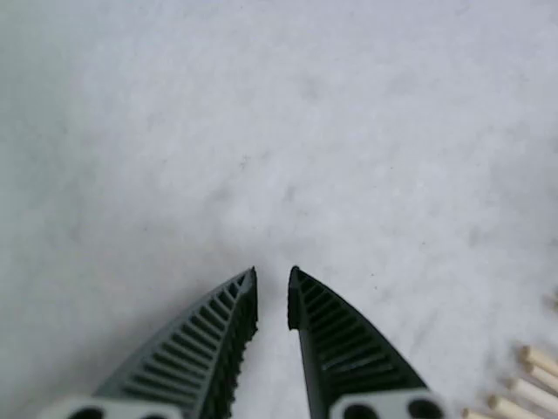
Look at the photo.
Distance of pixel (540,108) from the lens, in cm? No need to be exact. Somewhere near 17 centimetres.
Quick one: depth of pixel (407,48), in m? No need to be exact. The depth is 0.17 metres.
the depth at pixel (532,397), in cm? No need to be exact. Pixel (532,397) sits about 14 centimetres away.
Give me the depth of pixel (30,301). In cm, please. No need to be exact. About 13 centimetres from the camera.
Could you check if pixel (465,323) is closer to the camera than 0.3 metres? yes
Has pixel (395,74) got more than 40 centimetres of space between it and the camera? no
